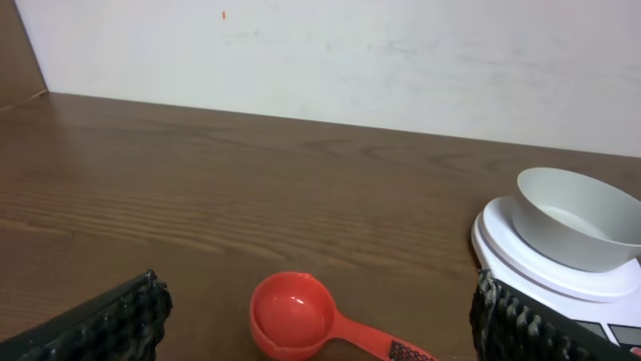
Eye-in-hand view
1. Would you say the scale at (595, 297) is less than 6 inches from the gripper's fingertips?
No
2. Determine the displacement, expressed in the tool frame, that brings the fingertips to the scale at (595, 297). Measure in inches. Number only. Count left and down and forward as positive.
(-9.3, 5.5, 5.3)
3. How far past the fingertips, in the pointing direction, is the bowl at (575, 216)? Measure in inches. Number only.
9.0
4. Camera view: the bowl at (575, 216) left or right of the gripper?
right
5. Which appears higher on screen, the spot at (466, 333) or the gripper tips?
The gripper tips
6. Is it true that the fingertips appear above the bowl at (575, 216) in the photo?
No
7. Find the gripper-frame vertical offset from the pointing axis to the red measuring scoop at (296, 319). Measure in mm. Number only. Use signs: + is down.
145
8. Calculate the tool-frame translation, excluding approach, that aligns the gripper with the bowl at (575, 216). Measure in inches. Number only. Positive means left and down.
(-10.9, 4.6)
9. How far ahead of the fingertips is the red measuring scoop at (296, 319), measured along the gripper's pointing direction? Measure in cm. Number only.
11.7
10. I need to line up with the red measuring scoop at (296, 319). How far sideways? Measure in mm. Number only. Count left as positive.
21
